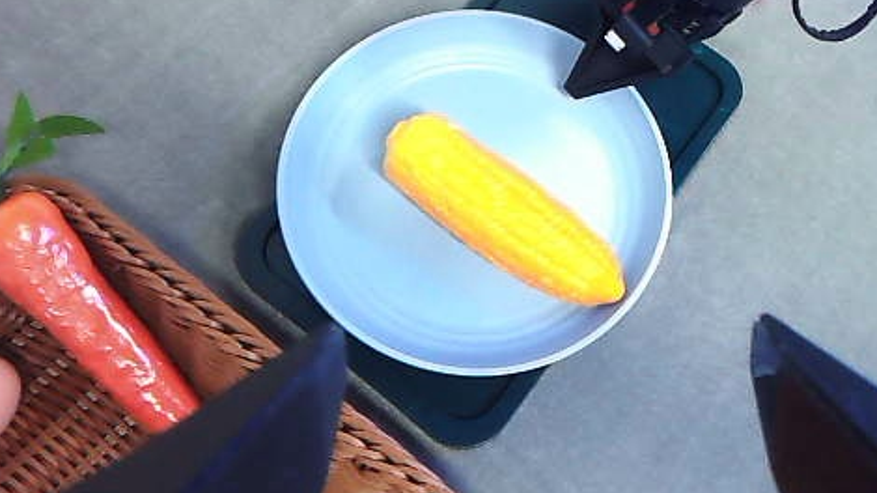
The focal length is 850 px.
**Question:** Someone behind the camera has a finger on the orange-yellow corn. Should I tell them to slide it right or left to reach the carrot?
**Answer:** left

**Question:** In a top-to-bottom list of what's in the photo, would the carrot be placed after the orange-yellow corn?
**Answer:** yes

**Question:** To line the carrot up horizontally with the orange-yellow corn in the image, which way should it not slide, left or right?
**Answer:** left

